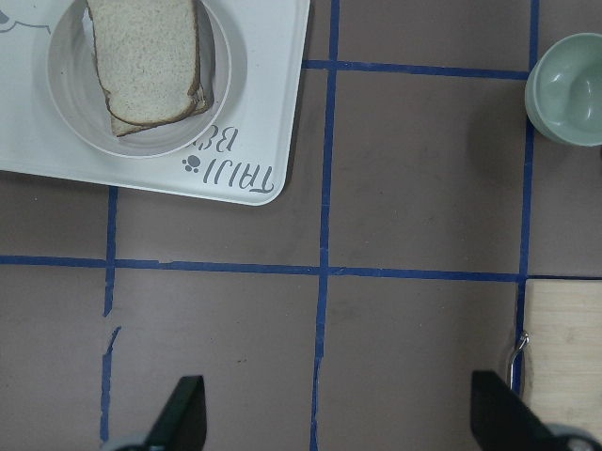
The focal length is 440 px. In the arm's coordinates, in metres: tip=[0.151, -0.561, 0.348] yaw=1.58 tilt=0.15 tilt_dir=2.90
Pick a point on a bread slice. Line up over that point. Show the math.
Bread slice: pixel (145, 38)
Spot straight below the gripper: (303, 287)
Offset right in the image ≈ -0.159 m
Offset up in the image ≈ 0.266 m
Image right, in the arm's axes = (cos(yaw), sin(yaw)) = (cos(1.58), sin(1.58)) = (-0.009, 1.000)
Image up, in the arm's axes = (-sin(yaw), cos(yaw)) = (-1.000, -0.009)
Move = offset right × image right + offset up × image up = -0.159 × (-0.009, 1.000) + 0.266 × (-1.000, -0.009) = (-0.265, -0.161) m
New position = tip + move = (0.151, -0.561) + (-0.265, -0.161) = (-0.114, -0.722) m
Length of the move = √((-0.265)² + (-0.161)²) = 0.310 m
Lined up before moving (within 0.02 m)? 0.310 ≥ 0.02, so no
